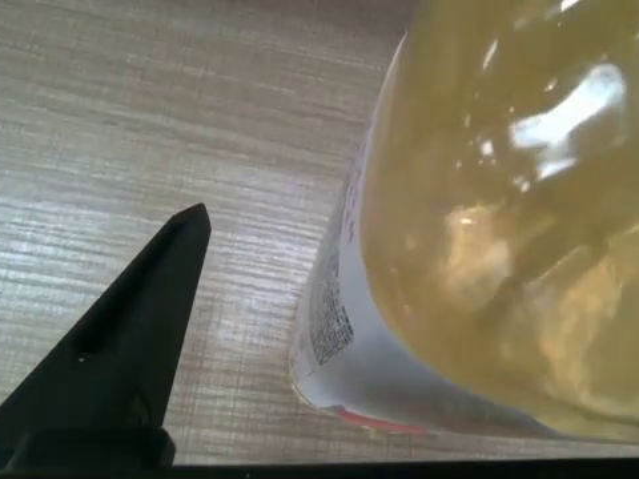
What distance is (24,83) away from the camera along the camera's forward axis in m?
0.18

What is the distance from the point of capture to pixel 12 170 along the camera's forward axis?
17.1 cm

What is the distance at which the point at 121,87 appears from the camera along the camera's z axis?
19.1cm

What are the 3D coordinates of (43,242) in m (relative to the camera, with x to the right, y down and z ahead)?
(-0.101, 0.001, 0.164)

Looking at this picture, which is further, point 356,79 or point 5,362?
point 356,79

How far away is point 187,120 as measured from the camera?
0.622 ft

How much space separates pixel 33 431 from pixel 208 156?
0.14 metres

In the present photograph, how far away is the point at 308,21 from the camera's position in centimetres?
22.0

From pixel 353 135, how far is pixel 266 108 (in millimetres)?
41

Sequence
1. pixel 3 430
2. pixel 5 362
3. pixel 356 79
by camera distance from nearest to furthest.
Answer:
pixel 3 430 → pixel 5 362 → pixel 356 79

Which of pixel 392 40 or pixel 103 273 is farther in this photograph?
pixel 392 40

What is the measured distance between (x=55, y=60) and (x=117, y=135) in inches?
1.80

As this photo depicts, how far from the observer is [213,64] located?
0.20 metres

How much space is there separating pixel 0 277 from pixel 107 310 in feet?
0.34

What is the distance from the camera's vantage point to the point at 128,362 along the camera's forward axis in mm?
77

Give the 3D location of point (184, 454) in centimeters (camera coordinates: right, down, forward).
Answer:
(-4.5, 7.2, 14.8)

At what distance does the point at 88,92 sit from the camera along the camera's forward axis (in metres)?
0.19

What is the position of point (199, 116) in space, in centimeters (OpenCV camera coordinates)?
(-5.2, -5.3, 19.1)

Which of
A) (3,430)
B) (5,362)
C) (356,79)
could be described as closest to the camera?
(3,430)

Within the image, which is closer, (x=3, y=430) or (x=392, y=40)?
(x=3, y=430)

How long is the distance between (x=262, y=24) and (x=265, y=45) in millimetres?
13

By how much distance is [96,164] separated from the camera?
0.18 metres

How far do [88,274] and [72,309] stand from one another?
0.01m
